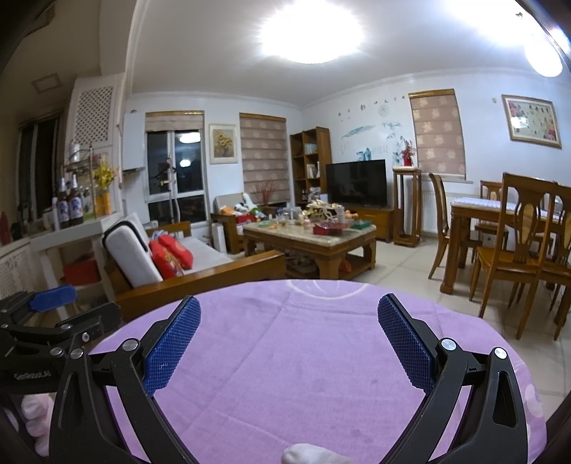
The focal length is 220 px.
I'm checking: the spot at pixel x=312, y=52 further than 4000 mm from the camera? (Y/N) N.
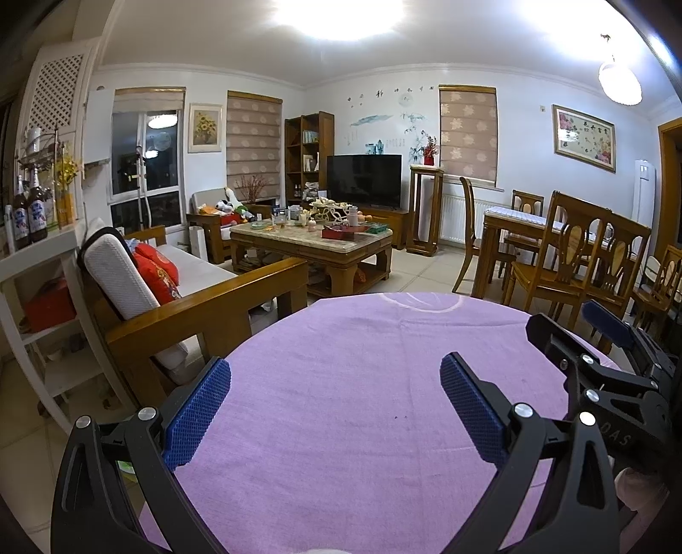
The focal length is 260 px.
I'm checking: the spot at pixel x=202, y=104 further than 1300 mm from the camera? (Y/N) Y.
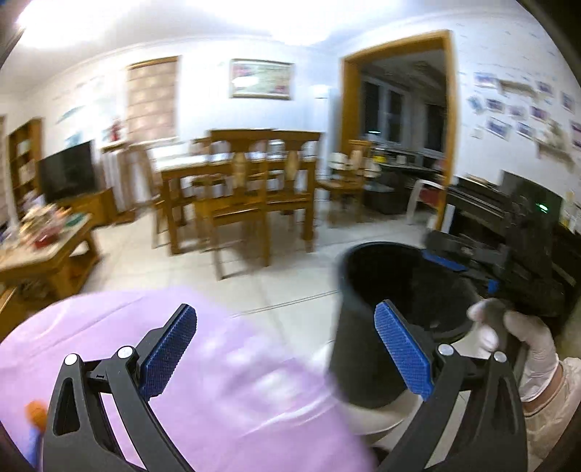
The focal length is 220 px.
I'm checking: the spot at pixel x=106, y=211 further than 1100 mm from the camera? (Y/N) Y.
